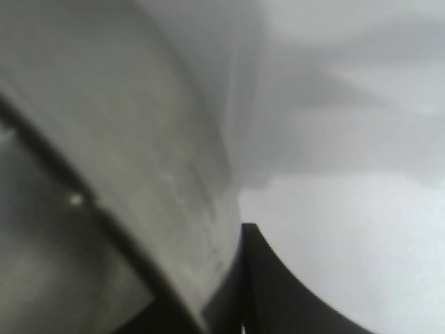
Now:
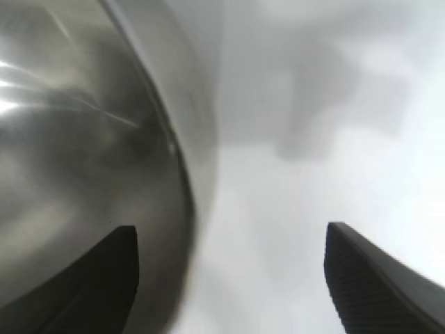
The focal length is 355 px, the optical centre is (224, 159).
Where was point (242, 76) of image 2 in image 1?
[259, 91]
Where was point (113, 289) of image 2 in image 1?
on the gripper
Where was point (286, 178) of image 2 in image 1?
[310, 213]
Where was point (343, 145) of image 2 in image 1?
[384, 177]
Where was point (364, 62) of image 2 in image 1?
[419, 77]
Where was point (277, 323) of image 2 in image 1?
out of view
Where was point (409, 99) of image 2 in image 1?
out of view
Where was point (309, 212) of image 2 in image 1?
[336, 253]
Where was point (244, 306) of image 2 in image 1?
out of view
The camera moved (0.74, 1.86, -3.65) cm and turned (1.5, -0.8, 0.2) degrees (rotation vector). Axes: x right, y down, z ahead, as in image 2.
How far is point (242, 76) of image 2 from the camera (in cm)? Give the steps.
Same point in image 1: (259, 91)
Lens distortion: small
With the camera's turn undone = (259, 91) rotated by (-1.5, 0.8, -0.2) degrees = (264, 100)
Shift in y = 100 - 76 = 24 px
Pixels from centre = 100 - 159 = -59 px
Depth = (focal length * move down - pixels from centre * move ahead) / shift = (355 * 1.86 - (-59) * (-3.65)) / 24 = (660.3 - 215.35) / 24 = 444.95 / 24 = 18.5 cm
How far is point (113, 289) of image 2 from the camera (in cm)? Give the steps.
Same point in image 1: it moves with the camera, so can't triangulate
Depth by eye ≈ 9.9 cm
